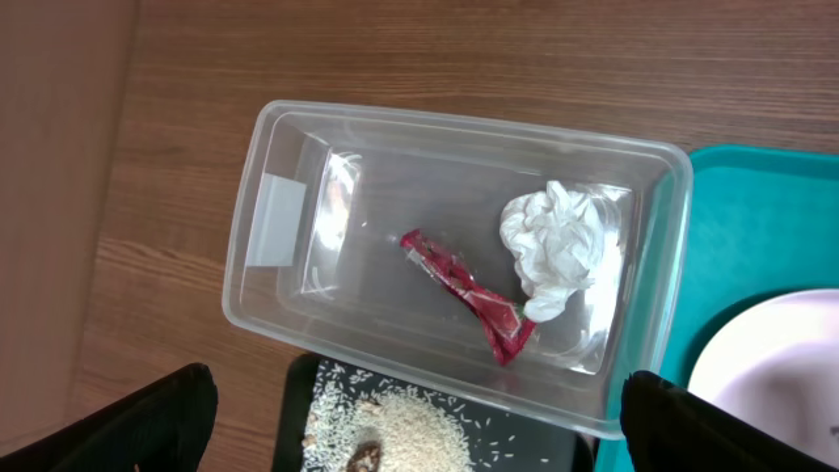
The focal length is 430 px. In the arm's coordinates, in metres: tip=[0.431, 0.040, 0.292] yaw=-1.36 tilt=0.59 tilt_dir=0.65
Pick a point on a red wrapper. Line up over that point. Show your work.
Red wrapper: at (507, 328)
Where the gripper would land: (508, 301)
Error right in the picture ≈ -0.001 m
Error up in the picture ≈ -0.022 m
Picture right, in the arm's axes = (cos(yaw), sin(yaw)) = (cos(-1.36), sin(-1.36)) = (0.209, -0.978)
Picture up, in the arm's axes = (-sin(yaw), cos(yaw)) = (0.978, 0.209)
Move = error right · picture right + error up · picture up = -0.001 · (0.209, -0.978) + (-0.022) · (0.978, 0.209) = (-0.022, -0.004) m
Target = tip + move = (0.431, 0.040) + (-0.022, -0.004) = (0.409, 0.036) m
Length of the move = √((-0.022)² + (-0.004)²) = 0.022 m
Already lined up (within 0.02 m)? 0.022 ≥ 0.02, so no
